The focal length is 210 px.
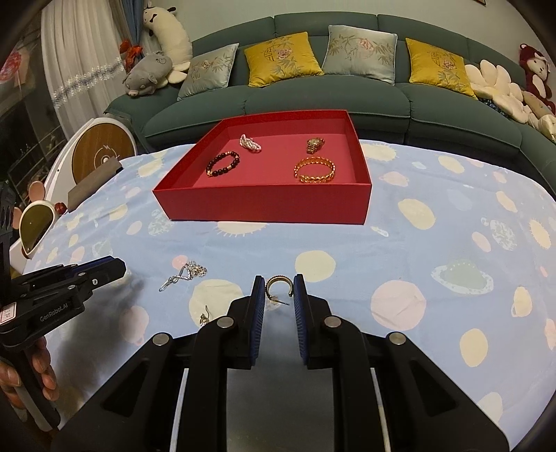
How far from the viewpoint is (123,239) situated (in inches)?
9.88

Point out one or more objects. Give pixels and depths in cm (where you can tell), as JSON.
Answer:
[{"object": "gold chain bangle", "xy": [315, 169]}, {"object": "silver chain", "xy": [186, 275]}, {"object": "silver drop earring", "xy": [204, 318]}, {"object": "teal sofa", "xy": [313, 101], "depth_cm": 74.7}, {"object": "gold watch", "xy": [315, 144], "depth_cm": 31.6}, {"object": "brown pouch", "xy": [92, 184]}]

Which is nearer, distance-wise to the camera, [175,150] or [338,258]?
[338,258]

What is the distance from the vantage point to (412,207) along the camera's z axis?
0.687ft

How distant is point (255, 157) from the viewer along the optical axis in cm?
34.0

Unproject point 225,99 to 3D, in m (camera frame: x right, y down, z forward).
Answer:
(-0.254, -0.607, 0.886)

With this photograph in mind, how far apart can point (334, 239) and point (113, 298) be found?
0.25 m

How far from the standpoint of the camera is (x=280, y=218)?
0.22 meters

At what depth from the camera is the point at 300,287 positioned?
108 millimetres

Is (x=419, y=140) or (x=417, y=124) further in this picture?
(x=419, y=140)

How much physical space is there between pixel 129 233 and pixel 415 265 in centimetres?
35.5

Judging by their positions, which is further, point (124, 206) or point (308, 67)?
point (308, 67)

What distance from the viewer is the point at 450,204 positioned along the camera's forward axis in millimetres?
202

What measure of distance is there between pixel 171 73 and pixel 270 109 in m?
1.01

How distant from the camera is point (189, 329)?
0.501ft

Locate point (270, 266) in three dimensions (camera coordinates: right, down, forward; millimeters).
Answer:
(-7, 37, 188)

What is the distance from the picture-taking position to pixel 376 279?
161mm

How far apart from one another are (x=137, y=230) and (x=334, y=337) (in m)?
0.29
